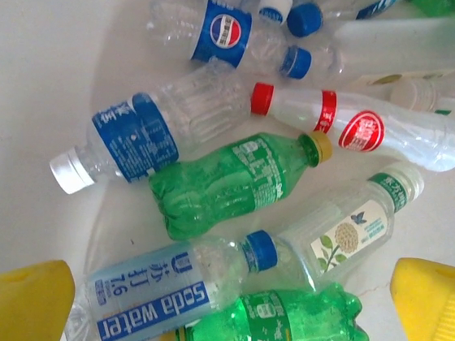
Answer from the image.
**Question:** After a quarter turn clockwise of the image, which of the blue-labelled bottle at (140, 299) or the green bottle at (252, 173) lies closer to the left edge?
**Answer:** the blue-labelled bottle

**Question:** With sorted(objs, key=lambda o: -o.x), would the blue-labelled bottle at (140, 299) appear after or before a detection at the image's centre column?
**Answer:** after

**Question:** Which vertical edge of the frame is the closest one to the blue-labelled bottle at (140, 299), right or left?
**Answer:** left

